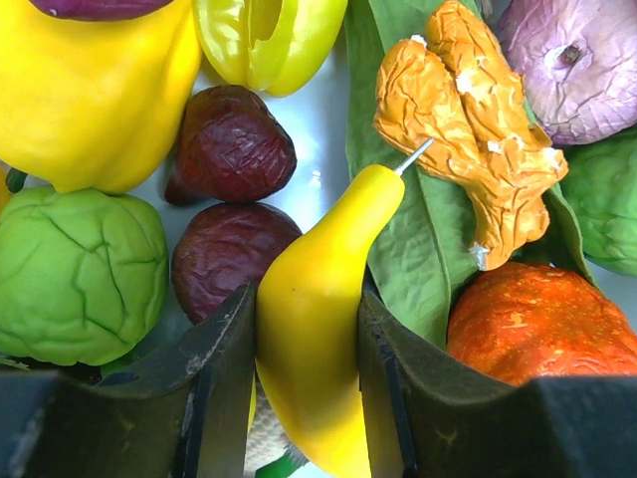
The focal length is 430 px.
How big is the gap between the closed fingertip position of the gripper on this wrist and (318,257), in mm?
30

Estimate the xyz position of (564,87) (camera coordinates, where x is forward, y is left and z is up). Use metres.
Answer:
(0.177, -0.101, 0.062)

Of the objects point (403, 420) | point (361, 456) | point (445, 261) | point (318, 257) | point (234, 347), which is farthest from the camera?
point (445, 261)

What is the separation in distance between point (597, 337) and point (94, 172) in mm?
194

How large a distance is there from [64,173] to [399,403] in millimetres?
120

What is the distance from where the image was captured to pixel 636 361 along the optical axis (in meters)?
0.163

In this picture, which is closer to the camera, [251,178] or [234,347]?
[234,347]

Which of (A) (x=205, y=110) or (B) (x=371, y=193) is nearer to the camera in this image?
(B) (x=371, y=193)

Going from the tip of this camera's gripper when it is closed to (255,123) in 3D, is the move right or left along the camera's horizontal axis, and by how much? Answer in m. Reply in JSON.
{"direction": "left", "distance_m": 0.020}

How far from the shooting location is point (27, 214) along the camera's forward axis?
139 millimetres

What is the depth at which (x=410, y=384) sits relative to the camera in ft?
0.228

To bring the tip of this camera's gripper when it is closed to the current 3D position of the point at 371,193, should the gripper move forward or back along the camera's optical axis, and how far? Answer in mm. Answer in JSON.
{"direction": "back", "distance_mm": 19}

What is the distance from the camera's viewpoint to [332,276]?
0.401 ft

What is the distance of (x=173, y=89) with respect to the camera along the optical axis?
0.153 metres

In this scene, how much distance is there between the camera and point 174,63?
0.492 feet

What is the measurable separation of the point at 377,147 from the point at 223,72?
6.7 cm

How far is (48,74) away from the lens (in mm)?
121

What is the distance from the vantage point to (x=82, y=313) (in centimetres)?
14.0

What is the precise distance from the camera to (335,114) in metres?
0.199

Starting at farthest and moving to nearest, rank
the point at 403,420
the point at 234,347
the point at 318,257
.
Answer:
the point at 318,257
the point at 234,347
the point at 403,420

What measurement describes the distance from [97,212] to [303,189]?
0.093 m

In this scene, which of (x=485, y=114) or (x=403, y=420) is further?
(x=485, y=114)

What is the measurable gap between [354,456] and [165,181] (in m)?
0.132

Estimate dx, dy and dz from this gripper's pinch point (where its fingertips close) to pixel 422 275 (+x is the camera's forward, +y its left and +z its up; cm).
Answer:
(3.1, -4.7, 0.5)

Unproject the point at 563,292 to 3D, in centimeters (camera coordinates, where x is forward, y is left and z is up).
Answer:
(18.1, -10.3, -2.2)

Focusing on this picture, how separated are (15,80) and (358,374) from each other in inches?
5.25

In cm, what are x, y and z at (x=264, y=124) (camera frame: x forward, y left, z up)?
(16.3, 2.1, 4.3)
